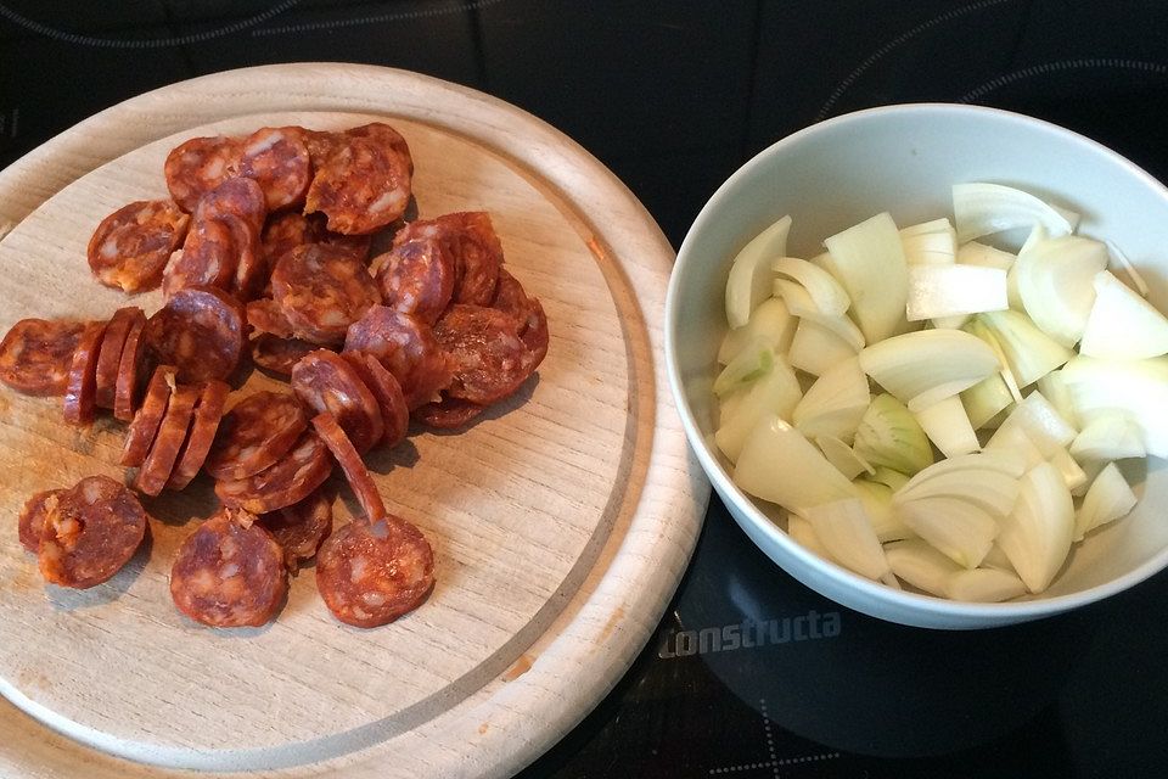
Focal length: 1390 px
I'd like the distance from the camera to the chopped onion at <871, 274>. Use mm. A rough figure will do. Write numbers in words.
four hundred eleven millimetres
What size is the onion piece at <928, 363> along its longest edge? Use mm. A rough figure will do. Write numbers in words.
thirty-nine millimetres
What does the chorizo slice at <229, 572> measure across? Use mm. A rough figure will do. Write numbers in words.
thirty-four millimetres
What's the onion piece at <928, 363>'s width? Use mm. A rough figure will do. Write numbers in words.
twenty millimetres
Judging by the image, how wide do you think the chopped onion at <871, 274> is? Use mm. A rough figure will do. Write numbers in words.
twenty-one millimetres
